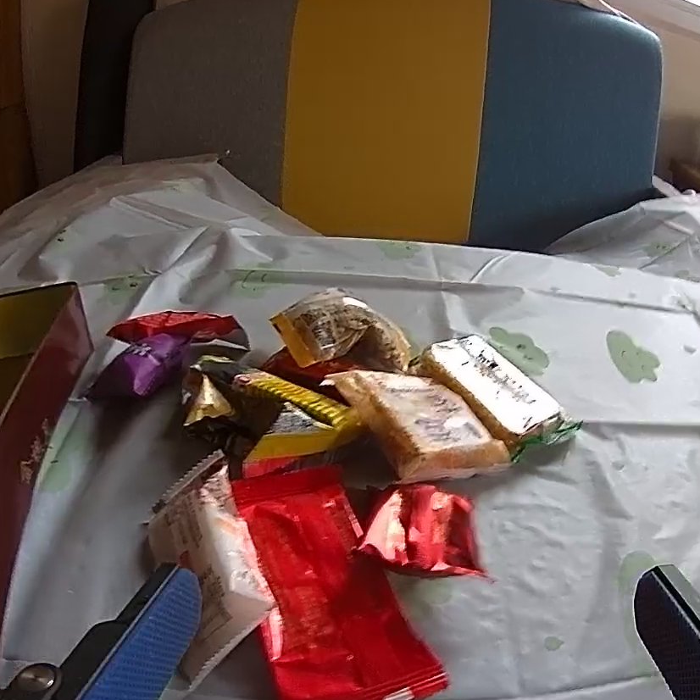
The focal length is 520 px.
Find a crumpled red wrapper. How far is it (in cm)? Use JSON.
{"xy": [421, 530], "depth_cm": 20.0}
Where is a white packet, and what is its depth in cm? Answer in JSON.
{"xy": [218, 552], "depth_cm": 17.9}
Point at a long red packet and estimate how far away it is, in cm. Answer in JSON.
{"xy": [328, 586], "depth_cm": 19.1}
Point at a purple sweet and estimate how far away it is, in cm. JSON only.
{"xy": [141, 365], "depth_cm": 26.6}
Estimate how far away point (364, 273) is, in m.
0.43
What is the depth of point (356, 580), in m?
0.19
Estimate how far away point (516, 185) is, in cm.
91.6
